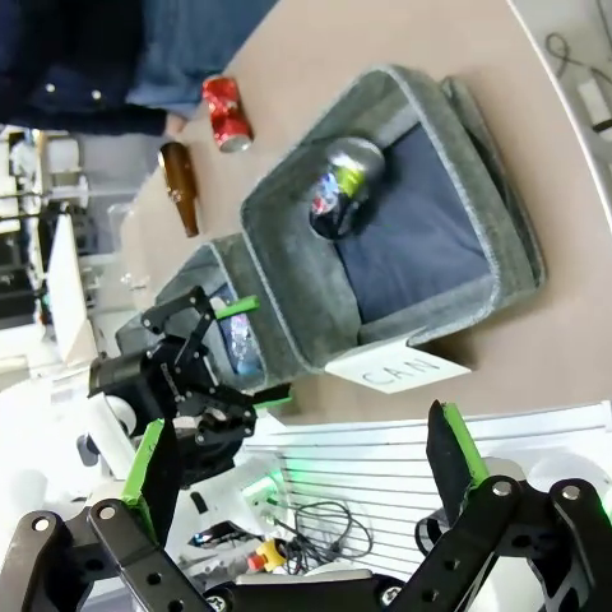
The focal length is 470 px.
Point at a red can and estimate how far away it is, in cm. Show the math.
Position in the image: (219, 89)
Endpoints: (211, 118), (241, 109)
Apparent size = sqrt((241 - 211)^2 + (118 - 109)^2) = 31 px
Real size: about 4.8 cm
Depth = focal length * real size / apparent size = 470 * 4.8 / 31 = 72.8 cm
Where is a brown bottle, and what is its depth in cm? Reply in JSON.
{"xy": [175, 158], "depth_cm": 84.4}
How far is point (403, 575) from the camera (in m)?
0.79
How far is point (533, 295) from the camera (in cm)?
37.8
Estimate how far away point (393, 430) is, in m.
0.76
